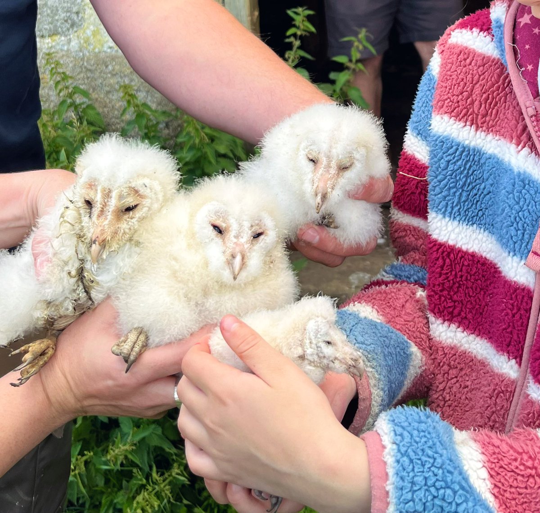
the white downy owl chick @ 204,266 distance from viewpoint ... 577 millimetres
